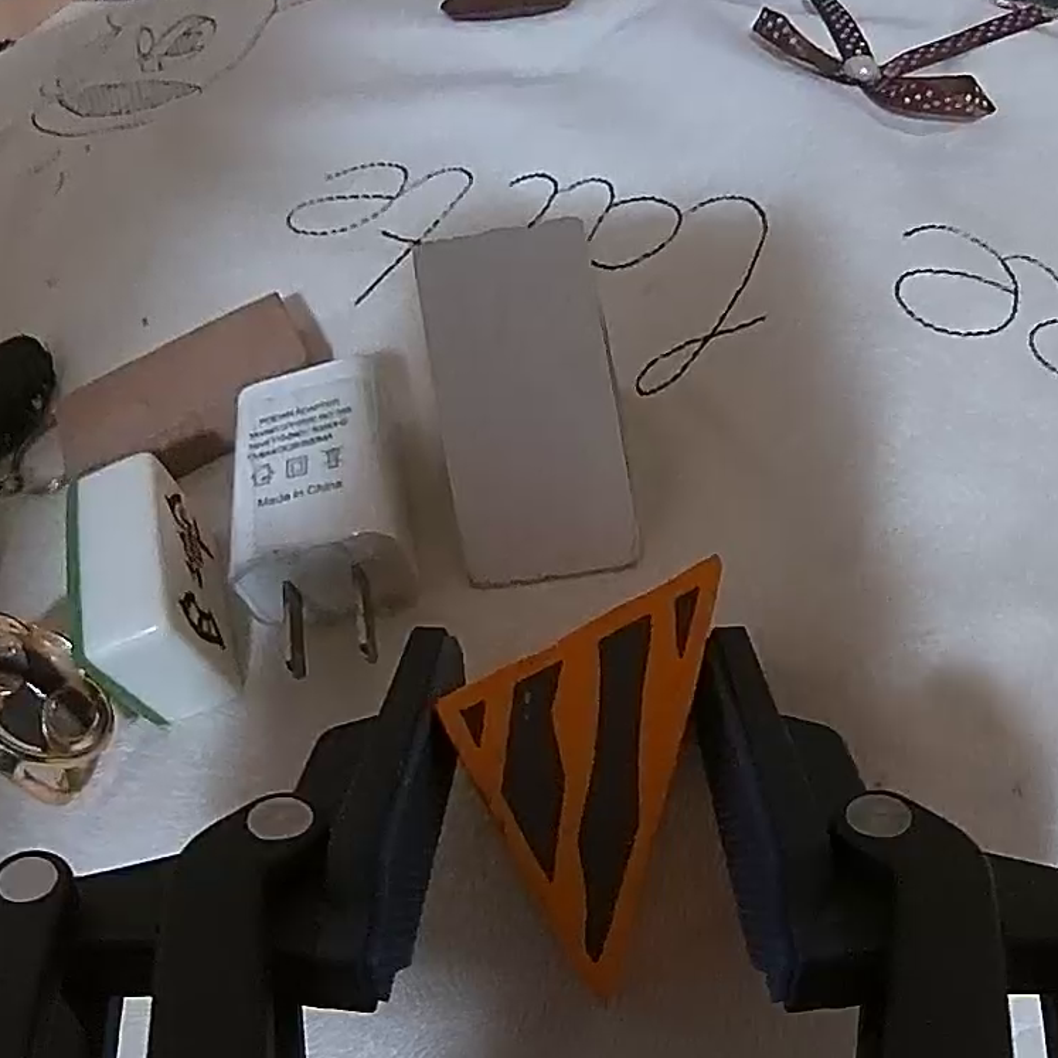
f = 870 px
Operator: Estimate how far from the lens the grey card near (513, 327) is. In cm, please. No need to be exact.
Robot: 14 centimeters
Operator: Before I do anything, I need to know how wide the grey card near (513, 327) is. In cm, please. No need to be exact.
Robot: 3 centimeters
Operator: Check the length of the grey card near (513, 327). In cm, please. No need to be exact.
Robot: 6 centimeters
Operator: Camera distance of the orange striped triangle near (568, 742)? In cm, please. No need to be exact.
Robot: 10 centimeters
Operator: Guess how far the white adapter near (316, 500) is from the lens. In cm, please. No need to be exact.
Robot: 14 centimeters
